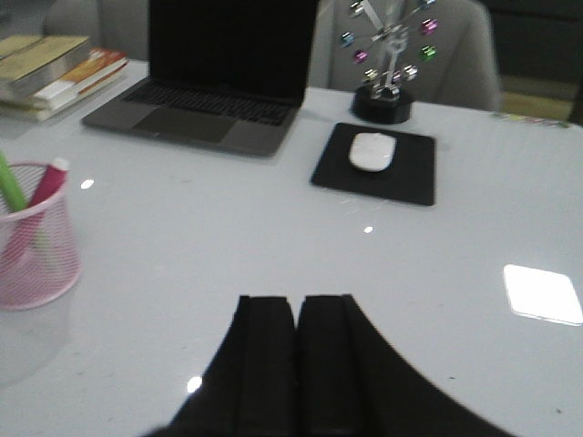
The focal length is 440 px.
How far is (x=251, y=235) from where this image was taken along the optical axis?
49.9cm

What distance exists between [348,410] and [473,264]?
0.441 m

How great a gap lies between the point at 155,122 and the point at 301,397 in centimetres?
66.9

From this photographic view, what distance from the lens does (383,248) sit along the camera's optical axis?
492 mm

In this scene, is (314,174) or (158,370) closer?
(158,370)

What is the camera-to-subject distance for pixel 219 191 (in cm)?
56.6

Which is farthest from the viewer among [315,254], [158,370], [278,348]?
[315,254]

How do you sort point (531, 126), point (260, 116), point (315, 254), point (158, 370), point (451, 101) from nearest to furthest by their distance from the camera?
1. point (158, 370)
2. point (315, 254)
3. point (260, 116)
4. point (531, 126)
5. point (451, 101)

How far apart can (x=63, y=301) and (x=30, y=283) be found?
32 mm

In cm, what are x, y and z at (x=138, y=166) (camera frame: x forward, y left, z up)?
(60.3, 21.0, 5.8)

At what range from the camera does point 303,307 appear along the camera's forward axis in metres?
0.111

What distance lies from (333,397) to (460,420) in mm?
22

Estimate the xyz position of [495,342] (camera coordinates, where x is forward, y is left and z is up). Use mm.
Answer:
(396, -176, -118)

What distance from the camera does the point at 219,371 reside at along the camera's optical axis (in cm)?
8.5

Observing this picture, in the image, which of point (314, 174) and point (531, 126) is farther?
point (531, 126)

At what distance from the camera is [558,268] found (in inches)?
18.99

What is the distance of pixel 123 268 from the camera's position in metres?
0.445

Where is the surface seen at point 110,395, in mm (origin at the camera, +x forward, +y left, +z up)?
(335, 137, -139)

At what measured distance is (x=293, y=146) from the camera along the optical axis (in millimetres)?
677

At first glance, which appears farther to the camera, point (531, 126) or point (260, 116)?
point (531, 126)

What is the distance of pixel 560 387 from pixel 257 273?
0.913 ft

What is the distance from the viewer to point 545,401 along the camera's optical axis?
352 mm

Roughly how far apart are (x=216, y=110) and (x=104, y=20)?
0.630 meters
